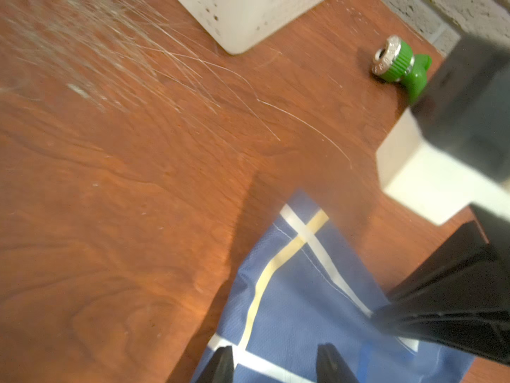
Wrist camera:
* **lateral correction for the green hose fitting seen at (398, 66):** Right
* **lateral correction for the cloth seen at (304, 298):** Right
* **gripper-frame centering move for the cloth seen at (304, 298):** 22 mm right, 60 mm down
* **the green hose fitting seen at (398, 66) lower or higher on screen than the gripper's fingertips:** Higher
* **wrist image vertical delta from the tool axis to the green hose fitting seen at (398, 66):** 106 mm up
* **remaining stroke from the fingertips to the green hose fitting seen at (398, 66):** 247 mm
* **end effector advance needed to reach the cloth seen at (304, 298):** 85 mm
